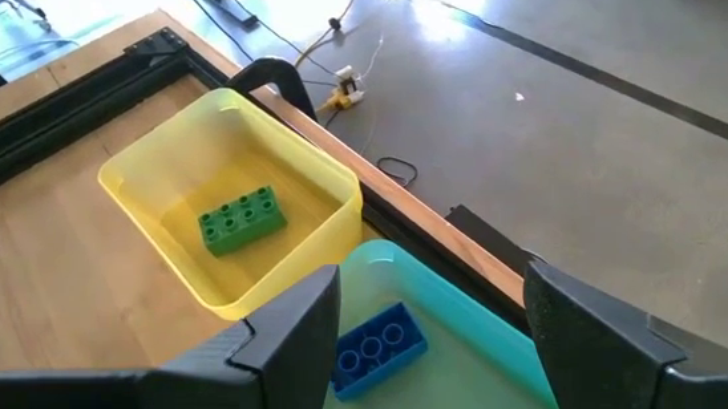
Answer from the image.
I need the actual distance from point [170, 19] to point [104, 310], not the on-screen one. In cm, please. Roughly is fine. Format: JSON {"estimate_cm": 42}
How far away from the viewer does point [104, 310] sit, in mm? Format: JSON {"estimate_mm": 356}
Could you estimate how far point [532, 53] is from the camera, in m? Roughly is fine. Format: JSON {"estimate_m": 1.79}
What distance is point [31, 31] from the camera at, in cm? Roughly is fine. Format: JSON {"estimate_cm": 253}
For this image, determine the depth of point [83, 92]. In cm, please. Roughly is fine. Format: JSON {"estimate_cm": 52}
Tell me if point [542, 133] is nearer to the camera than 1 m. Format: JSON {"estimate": false}
